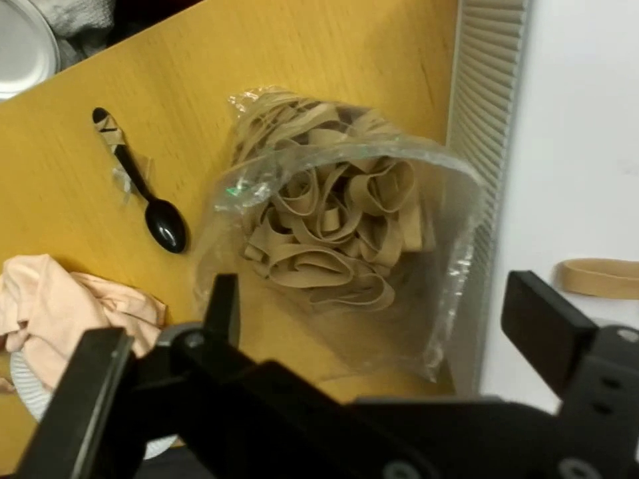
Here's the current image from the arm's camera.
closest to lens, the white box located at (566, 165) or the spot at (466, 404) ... The spot at (466, 404)
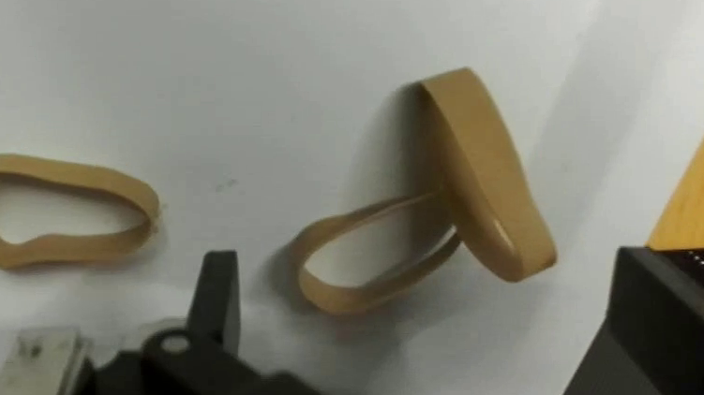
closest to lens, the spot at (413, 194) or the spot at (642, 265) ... The spot at (642, 265)
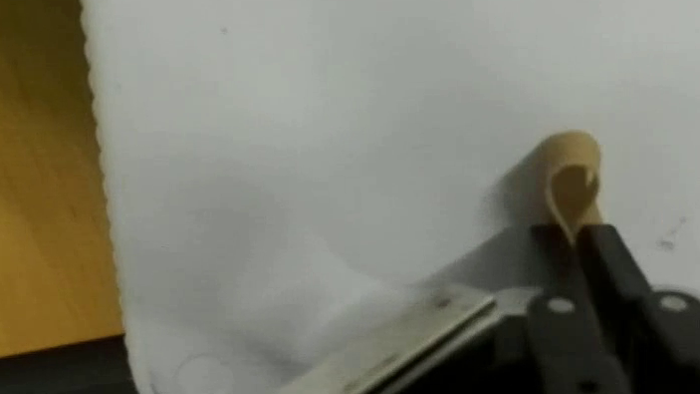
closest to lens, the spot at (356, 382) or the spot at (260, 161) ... The spot at (356, 382)
